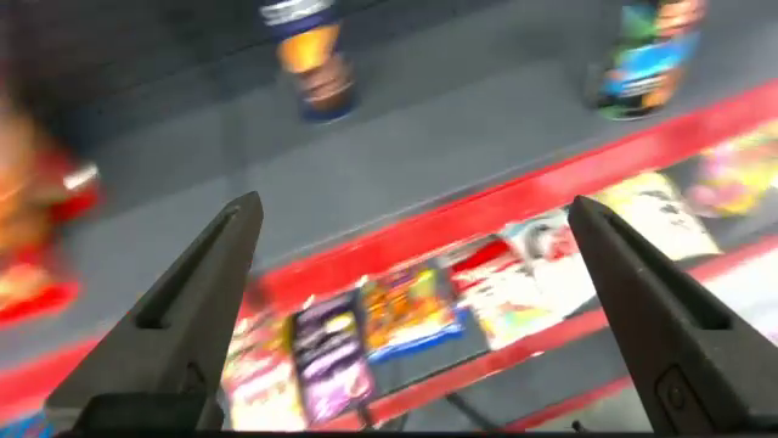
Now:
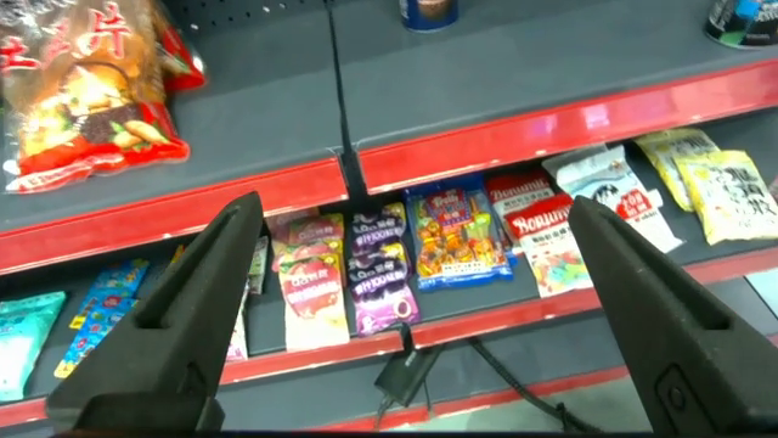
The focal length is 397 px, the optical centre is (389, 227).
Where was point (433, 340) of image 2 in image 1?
[392, 414]
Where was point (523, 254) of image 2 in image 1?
[468, 309]
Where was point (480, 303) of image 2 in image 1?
[434, 367]
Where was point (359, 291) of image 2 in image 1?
[308, 374]
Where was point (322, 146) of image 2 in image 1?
hidden
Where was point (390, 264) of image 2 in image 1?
[336, 340]
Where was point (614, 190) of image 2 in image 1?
[547, 230]
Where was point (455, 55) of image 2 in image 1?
[356, 147]
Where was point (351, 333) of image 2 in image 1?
[307, 423]
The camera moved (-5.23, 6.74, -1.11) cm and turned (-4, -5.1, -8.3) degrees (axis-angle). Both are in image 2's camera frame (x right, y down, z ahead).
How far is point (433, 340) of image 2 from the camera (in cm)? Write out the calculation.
Match in image 1: (392, 414)
Lens distortion: small
With the camera's turn undone = (392, 414) rotated by (4, 5.1, 8.3) degrees = (402, 383)
Disparity in y = 383 - 340 = 43 px
Pixels from centre = 383 - 227 = 156 px
Depth = (focal length * move down - pixels from centre * move ahead) / disparity = (397 * 6.74 - 156 * (-1.11)) / 43 = (2675.78 - (-173.16)) / 43 = 2848.94 / 43 = 66.3 cm
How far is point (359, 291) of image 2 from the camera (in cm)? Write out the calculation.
Match in image 1: (308, 374)
Lens distortion: small
With the camera's turn undone = (308, 374) rotated by (4, 5.1, 8.3) degrees = (328, 331)
Disparity in y = 331 - 291 = 40 px
Pixels from centre = 331 - 227 = 104 px
Depth = (focal length * move down - pixels from centre * move ahead) / disparity = (397 * 6.74 - 104 * (-1.11)) / 40 = (2675.78 - (-115.44)) / 40 = 2791.22 / 40 = 69.8 cm
